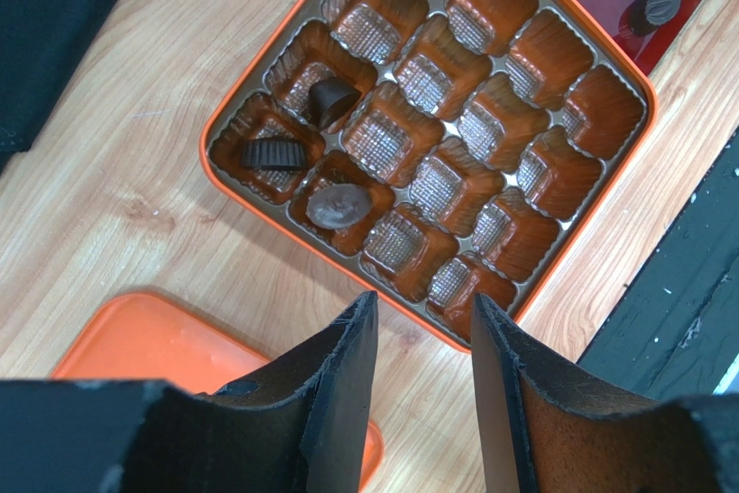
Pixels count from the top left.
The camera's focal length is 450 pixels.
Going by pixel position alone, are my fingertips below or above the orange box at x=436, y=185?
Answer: Below.
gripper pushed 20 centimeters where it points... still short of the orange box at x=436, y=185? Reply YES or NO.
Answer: NO.
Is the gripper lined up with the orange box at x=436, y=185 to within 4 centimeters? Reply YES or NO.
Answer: NO.
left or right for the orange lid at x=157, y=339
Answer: Left.
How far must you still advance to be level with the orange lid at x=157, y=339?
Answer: About 3.9 centimeters.
